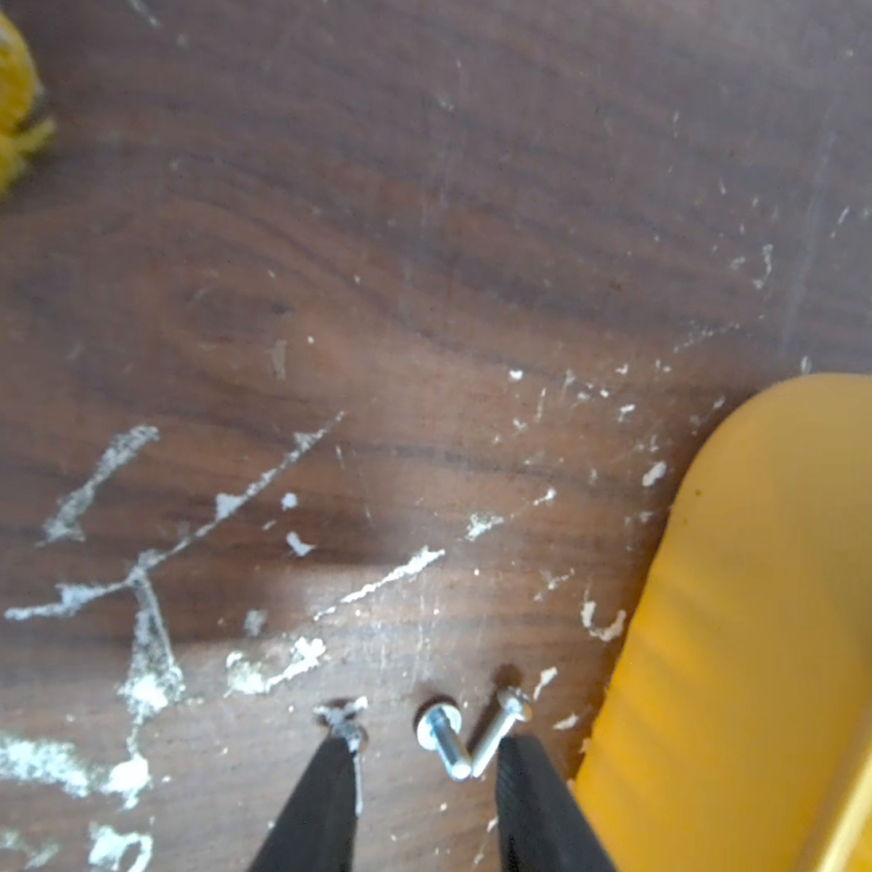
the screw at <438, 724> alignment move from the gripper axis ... right 5 mm, then down 27 mm
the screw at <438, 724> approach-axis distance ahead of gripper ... 29 mm
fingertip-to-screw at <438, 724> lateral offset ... right 5 mm
